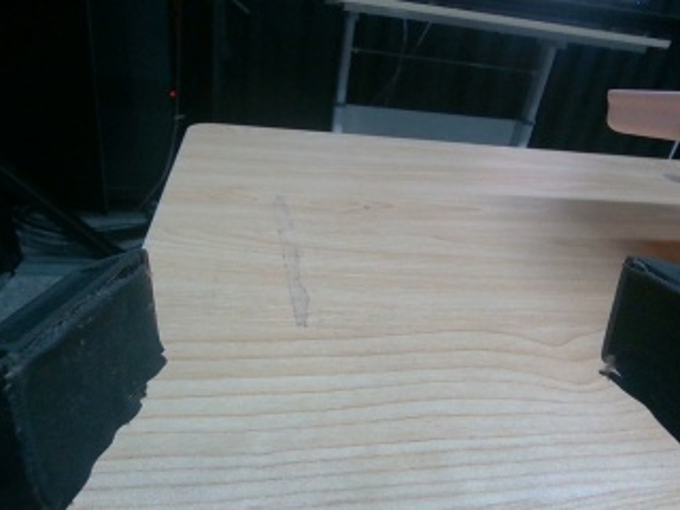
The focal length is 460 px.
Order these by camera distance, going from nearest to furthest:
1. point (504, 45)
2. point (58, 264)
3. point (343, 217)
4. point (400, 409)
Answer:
point (400, 409), point (343, 217), point (58, 264), point (504, 45)

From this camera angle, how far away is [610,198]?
1.420 ft

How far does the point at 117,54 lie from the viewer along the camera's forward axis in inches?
43.87

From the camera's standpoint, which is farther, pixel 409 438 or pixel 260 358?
pixel 260 358

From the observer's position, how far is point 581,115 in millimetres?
1412

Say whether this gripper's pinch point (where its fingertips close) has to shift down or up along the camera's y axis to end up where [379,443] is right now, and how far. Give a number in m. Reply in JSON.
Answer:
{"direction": "down", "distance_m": 0.060}

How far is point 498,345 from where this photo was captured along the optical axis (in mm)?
222

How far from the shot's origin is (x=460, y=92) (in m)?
1.30

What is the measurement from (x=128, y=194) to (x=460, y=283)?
3.968 feet

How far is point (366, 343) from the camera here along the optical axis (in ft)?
0.69

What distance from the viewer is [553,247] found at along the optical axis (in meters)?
0.32

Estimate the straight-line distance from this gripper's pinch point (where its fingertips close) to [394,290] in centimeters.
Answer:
14.1

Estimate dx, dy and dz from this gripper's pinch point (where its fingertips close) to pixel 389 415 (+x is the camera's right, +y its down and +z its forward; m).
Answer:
(0.010, 0.054, 0.063)

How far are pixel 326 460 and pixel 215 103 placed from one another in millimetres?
1205

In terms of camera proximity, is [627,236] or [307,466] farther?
[627,236]

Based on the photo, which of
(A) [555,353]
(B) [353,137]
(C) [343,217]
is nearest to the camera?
(A) [555,353]

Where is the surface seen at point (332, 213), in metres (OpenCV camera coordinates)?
(-0.005, -0.029, 0.329)

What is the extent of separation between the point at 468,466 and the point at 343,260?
142mm

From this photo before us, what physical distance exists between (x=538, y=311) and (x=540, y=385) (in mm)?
61

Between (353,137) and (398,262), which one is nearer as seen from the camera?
(398,262)

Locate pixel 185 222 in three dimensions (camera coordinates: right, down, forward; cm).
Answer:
(-9.8, -2.1, 29.2)

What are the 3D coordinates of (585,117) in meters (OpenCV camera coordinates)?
(0.757, -0.423, 1.418)

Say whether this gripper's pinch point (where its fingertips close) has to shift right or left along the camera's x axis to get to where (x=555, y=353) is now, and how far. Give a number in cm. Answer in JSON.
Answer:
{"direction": "right", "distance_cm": 9.4}

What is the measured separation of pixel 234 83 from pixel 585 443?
1218mm

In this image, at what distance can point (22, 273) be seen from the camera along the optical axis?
1.05 meters

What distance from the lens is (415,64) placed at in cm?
123.7

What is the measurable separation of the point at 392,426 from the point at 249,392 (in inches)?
2.20
